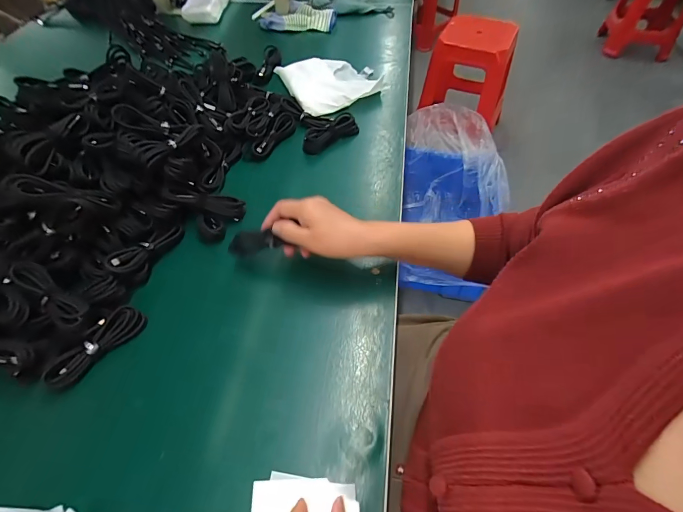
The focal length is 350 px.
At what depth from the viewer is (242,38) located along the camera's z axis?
0.902 metres

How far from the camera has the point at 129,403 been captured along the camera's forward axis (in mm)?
439

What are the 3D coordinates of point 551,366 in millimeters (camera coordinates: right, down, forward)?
(118, 62, 197)

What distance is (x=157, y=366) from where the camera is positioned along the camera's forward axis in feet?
1.527

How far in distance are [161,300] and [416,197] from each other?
1282 millimetres

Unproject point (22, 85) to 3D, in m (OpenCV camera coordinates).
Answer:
(-0.504, -0.270, 0.555)

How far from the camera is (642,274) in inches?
7.19

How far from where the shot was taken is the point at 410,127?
1.463 meters

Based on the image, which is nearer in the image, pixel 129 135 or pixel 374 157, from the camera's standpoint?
pixel 129 135

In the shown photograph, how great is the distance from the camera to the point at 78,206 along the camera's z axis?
412 millimetres

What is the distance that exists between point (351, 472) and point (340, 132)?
1.689 feet

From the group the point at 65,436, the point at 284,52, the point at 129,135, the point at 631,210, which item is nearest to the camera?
the point at 631,210

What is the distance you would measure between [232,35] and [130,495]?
3.187ft

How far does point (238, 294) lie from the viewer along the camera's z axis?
493mm

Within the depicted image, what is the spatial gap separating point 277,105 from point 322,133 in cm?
12.1

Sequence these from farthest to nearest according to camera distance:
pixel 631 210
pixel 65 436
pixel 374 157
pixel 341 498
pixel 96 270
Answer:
pixel 374 157, pixel 96 270, pixel 65 436, pixel 341 498, pixel 631 210

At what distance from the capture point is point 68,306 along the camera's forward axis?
392 millimetres

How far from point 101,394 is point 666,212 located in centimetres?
56.2

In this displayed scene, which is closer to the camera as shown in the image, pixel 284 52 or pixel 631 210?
pixel 631 210

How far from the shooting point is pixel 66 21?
0.942m

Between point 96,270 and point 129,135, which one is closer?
point 96,270

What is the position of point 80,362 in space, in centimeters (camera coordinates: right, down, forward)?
(-29.2, 12.0, 39.4)

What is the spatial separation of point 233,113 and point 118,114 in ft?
0.583
